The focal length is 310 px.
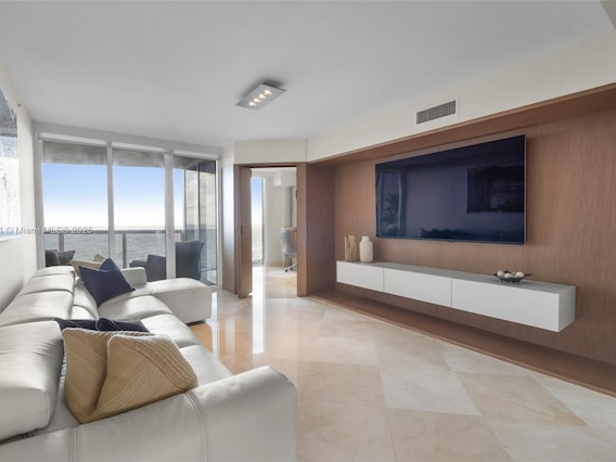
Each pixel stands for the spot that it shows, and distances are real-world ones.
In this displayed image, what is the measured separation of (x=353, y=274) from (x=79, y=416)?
3387mm

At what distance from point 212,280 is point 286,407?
444 cm

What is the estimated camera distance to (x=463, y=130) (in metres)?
2.91

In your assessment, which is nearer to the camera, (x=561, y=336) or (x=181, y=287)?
(x=561, y=336)

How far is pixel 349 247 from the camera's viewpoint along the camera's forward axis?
4332mm

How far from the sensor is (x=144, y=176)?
4520 mm

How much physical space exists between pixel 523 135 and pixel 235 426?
3.11m

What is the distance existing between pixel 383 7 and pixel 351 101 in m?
1.39

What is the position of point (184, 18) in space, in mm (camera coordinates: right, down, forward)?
(-711, -1222, 1792)

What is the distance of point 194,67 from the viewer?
93.1 inches

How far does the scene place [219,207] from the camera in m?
5.21

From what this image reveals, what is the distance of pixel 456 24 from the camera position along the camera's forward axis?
1904 mm

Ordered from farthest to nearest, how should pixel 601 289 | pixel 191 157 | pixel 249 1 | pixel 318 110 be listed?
pixel 191 157 → pixel 318 110 → pixel 601 289 → pixel 249 1

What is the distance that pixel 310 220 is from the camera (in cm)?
460

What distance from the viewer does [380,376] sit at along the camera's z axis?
7.81ft

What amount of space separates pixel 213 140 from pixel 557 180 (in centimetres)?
410

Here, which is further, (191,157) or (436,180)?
(191,157)

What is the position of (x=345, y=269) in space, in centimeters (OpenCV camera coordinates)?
(50, 52, 422)

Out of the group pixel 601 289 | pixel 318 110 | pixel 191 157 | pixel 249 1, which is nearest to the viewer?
pixel 249 1

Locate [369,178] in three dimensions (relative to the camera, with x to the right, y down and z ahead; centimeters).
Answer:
(84, -72, 435)

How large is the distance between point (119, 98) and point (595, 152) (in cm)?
410

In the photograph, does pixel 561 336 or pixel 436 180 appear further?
pixel 436 180

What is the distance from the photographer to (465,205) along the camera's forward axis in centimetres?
320
